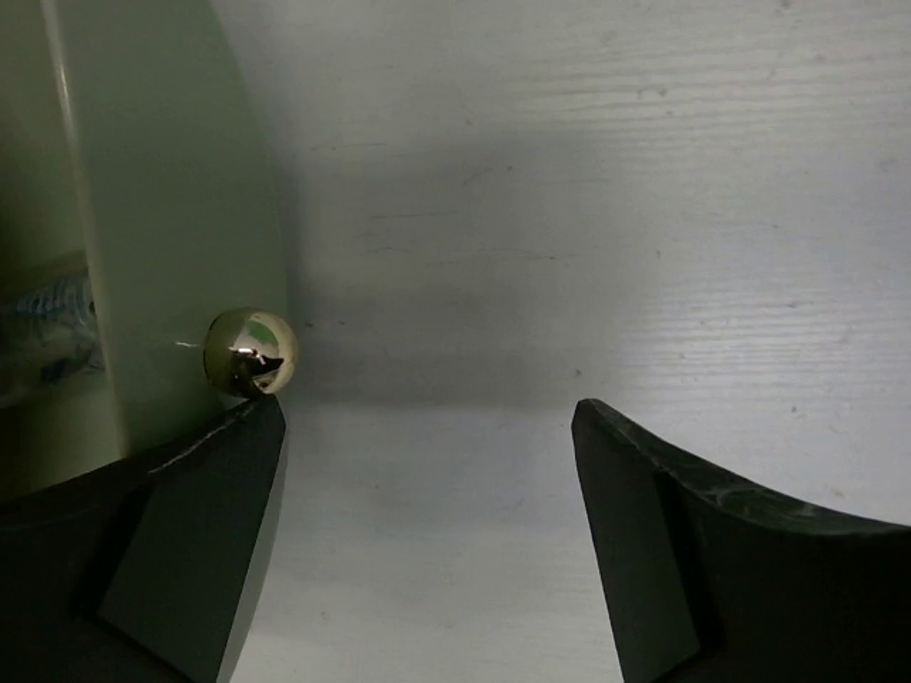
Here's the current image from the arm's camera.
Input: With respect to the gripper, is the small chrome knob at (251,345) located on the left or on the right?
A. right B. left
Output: B
